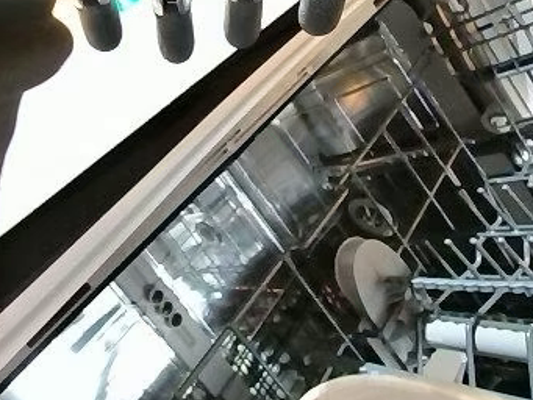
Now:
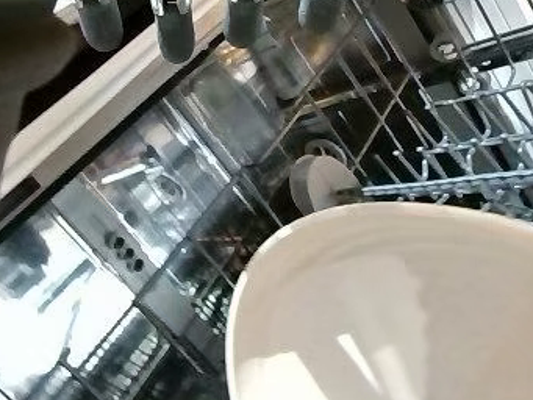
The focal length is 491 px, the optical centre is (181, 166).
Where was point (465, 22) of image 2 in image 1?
[520, 97]
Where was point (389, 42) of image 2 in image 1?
[439, 111]
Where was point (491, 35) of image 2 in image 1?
out of view
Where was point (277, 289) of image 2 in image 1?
out of view
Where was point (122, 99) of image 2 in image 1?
[171, 198]
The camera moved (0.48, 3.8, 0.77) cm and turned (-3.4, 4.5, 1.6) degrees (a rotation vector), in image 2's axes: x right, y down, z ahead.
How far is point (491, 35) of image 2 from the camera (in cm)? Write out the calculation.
In image 1: out of view, so can't triangulate
Estimated depth ~ 48.5 cm
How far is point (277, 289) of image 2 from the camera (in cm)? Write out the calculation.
In image 1: out of view, so can't triangulate
Estimated depth ~ 18.0 cm
